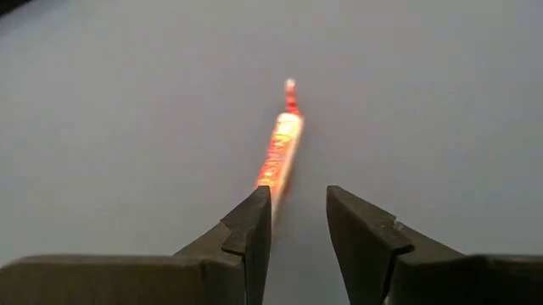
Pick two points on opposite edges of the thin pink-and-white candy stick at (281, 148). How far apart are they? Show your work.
True size ≈ 1.4 cm
Edge pixels: (268, 145), (295, 153)
Size in pixels = √((295 − 268)² + (153 − 145)²) = 28 px
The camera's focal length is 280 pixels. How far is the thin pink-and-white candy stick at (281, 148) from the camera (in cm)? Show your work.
Depth = focal length × true size / size in pixels = 280 × 1.4 / 28 = 14.0 cm
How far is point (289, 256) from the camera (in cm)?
12.0
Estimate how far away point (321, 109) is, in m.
0.15
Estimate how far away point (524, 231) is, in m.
0.12
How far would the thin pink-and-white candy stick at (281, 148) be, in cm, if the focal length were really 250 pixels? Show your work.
Depth = focal length × true size / size in pixels = 250 × 1.4 / 28 = 12.5 cm
